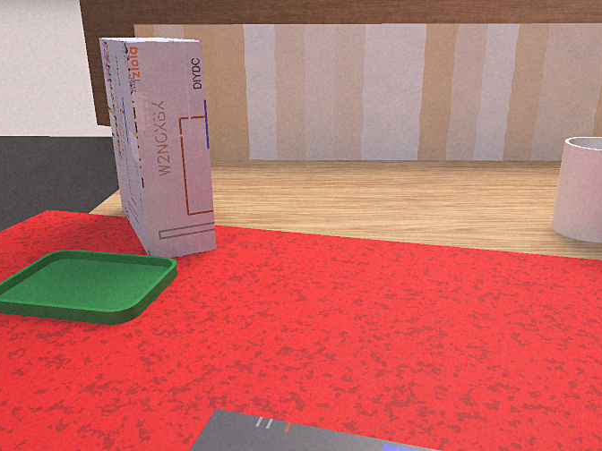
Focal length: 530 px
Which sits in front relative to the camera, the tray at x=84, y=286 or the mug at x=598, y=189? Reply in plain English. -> Of the tray at x=84, y=286 and the mug at x=598, y=189, the one in front from the camera's view is the tray.
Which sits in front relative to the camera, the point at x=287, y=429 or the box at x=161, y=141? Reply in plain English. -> Of the point at x=287, y=429 and the box at x=161, y=141, the one in front from the camera's view is the point at x=287, y=429.
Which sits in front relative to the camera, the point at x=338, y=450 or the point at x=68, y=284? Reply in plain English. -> Of the point at x=338, y=450 and the point at x=68, y=284, the one in front from the camera's view is the point at x=338, y=450.
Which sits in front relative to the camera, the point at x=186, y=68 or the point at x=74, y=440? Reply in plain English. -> Of the point at x=186, y=68 and the point at x=74, y=440, the one in front from the camera's view is the point at x=74, y=440.
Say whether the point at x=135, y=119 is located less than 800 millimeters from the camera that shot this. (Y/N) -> Y
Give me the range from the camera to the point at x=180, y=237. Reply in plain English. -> The point at x=180, y=237 has a depth from the camera of 496 millimeters.
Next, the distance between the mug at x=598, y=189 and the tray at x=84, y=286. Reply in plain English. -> The segment joining the mug at x=598, y=189 and the tray at x=84, y=286 has a length of 483 millimeters.
